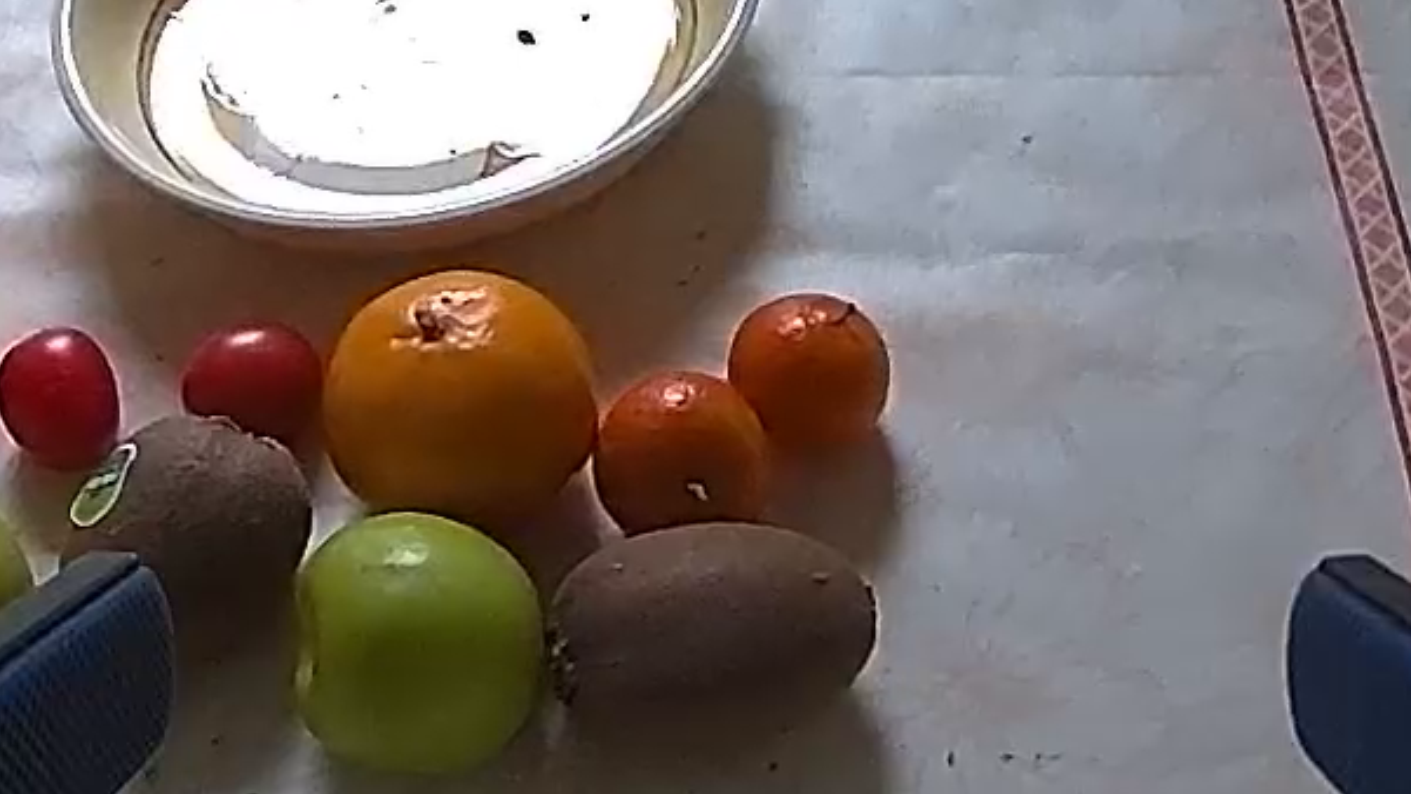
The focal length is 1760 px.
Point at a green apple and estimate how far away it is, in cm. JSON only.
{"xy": [423, 626], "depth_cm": 33.1}
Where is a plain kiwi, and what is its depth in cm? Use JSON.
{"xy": [684, 616], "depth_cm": 34.3}
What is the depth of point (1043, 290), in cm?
44.2
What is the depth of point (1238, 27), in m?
0.508
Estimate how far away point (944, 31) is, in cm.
51.0
